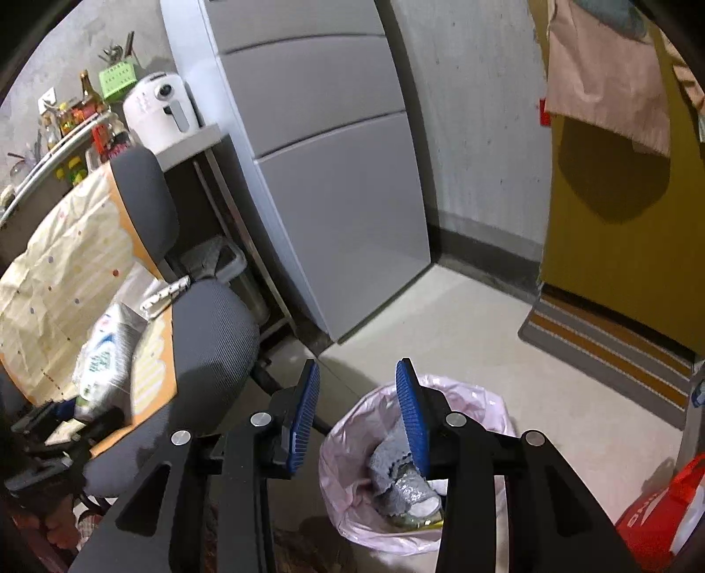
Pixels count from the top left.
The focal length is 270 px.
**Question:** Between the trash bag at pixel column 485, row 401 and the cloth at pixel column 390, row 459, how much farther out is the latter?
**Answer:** approximately 0.056m

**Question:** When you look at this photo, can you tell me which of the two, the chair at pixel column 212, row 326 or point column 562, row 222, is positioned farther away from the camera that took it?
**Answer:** point column 562, row 222

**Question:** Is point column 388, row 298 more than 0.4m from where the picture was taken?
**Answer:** yes

